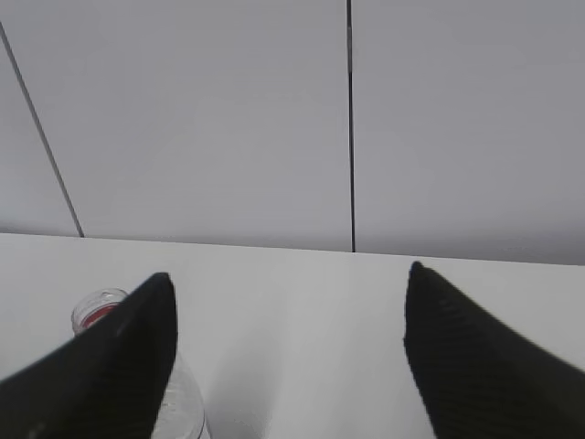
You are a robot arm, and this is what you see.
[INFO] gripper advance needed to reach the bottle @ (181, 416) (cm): 8.6
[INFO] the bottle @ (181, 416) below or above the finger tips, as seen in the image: below
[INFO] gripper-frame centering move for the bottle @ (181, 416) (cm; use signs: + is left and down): [6.1, 14.4]
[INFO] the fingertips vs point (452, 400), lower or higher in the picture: higher
